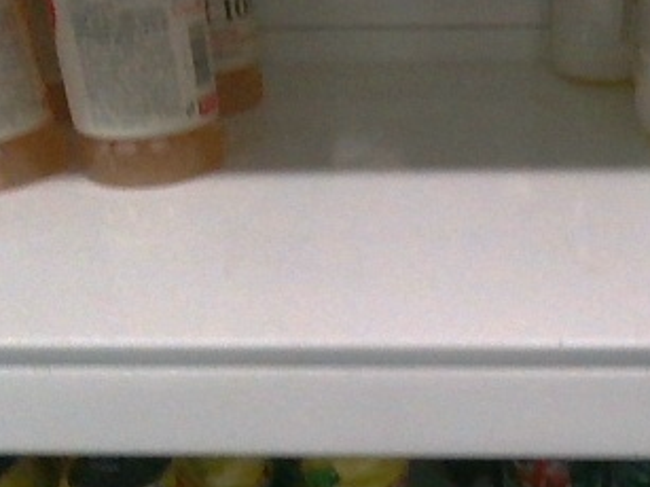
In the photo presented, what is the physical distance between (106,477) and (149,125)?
16.1cm

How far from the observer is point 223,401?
0.880ft

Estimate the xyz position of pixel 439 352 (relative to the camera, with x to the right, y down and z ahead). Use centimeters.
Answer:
(3.5, 3.4, 25.7)

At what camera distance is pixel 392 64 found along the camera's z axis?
0.56 meters

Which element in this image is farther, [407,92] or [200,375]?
[407,92]

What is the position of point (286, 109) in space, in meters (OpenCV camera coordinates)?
(-0.019, -0.073, 0.487)

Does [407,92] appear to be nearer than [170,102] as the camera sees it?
No

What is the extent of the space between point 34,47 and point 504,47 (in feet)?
0.93

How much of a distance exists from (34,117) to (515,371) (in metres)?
0.25

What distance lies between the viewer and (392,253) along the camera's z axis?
12.53 inches

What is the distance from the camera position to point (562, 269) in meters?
0.29

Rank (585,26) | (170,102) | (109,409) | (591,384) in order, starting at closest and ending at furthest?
1. (591,384)
2. (109,409)
3. (170,102)
4. (585,26)

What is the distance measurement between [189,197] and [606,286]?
7.21 inches

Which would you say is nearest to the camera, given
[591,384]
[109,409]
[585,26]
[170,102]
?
[591,384]

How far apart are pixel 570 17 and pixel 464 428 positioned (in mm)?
310

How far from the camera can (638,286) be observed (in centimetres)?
27.9

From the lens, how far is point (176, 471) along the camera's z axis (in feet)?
1.40

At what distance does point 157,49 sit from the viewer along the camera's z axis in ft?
1.21

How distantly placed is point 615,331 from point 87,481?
25.8 cm

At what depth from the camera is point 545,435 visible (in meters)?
0.25

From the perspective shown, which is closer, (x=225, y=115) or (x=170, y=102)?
(x=170, y=102)

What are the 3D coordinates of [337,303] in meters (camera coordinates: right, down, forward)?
(0.005, 0.020, 0.285)

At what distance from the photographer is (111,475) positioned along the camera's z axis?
401 millimetres
